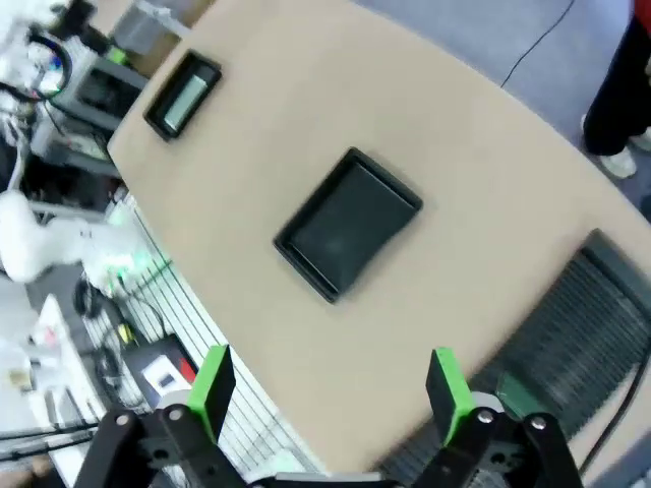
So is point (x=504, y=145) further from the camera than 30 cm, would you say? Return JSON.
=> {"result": true}
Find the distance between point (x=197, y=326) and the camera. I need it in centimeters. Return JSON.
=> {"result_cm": 79.9}
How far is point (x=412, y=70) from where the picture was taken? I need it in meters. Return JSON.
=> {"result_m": 0.513}
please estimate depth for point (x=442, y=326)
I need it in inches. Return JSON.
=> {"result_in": 18.6}
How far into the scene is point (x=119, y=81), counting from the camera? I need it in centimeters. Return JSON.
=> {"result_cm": 196.0}
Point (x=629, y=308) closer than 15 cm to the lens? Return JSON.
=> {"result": false}
